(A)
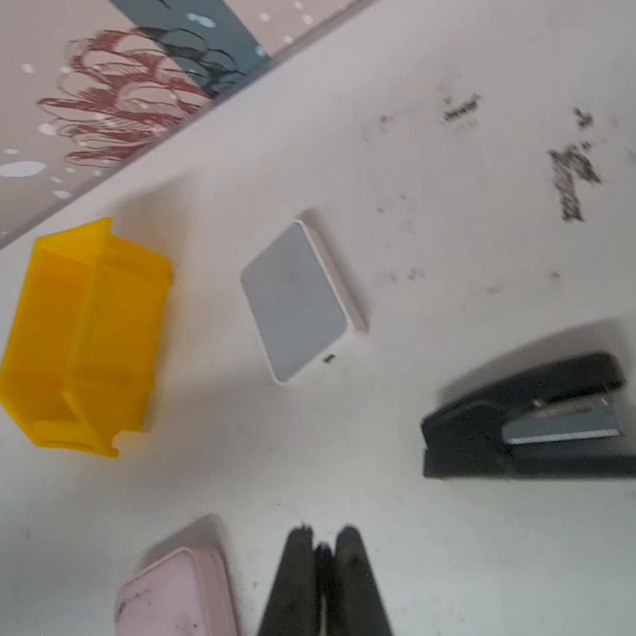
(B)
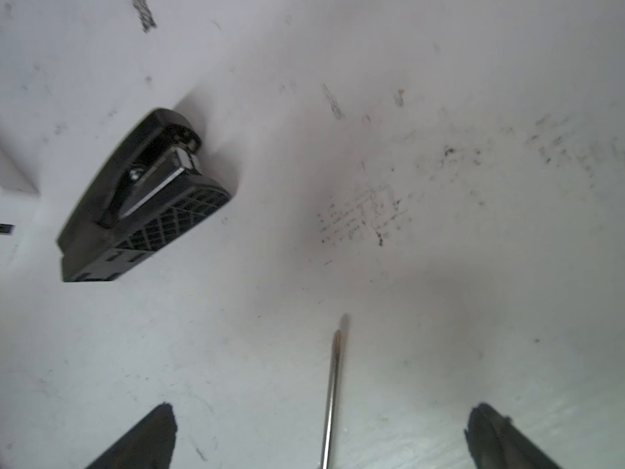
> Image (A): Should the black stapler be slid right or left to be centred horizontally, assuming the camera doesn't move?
left
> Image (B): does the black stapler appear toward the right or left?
left
